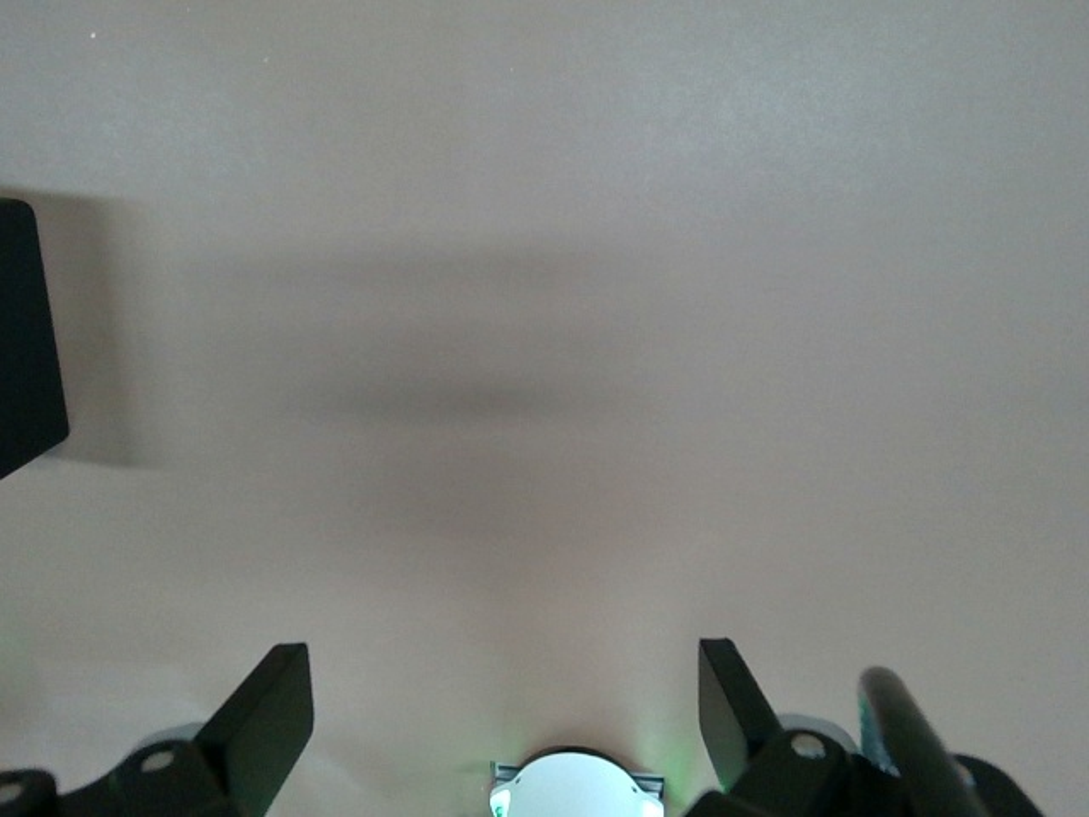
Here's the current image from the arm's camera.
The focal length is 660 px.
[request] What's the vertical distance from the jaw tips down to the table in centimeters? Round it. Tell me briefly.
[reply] I'd estimate 41 cm.
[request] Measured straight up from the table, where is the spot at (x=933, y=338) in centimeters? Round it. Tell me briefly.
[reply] It's 0 cm up.
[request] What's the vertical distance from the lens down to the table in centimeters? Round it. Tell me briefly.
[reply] It's 54 cm up.
